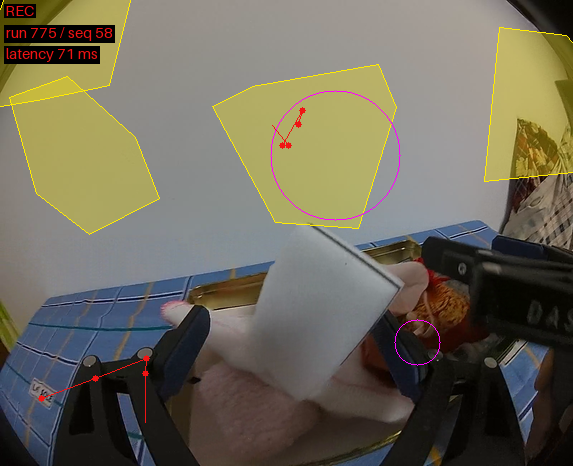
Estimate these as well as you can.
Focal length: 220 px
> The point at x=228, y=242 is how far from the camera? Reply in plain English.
Depth: 0.356 m.
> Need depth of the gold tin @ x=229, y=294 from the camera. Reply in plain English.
The depth is 0.264 m.
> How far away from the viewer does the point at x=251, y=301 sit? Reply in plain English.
Depth: 0.271 m.
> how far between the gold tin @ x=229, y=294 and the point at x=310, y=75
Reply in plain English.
Estimated: 0.329 m.
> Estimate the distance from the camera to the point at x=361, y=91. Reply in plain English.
About 0.267 m from the camera.
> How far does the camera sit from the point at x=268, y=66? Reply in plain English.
Its depth is about 0.237 m.
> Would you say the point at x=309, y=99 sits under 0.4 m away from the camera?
Yes.
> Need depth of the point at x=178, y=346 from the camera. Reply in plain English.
That's 0.075 m.
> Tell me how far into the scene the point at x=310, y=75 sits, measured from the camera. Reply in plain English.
I'd estimate 0.250 m.
